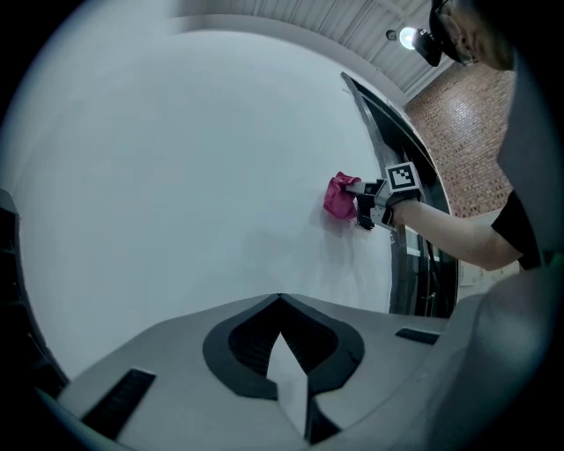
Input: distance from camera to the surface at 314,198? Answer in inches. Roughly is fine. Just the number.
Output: 14
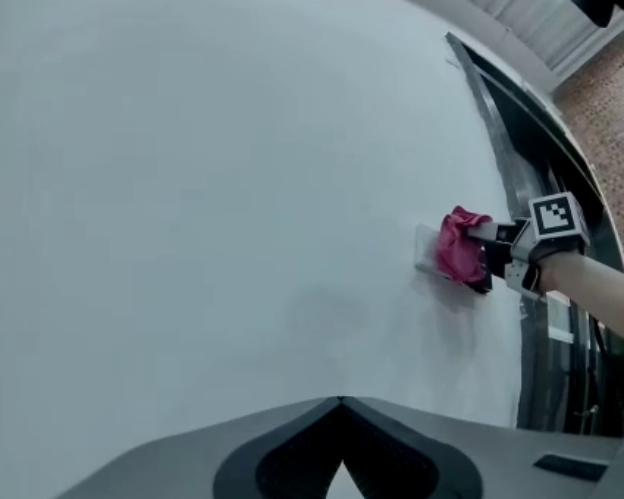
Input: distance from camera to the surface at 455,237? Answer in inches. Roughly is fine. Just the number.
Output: 13
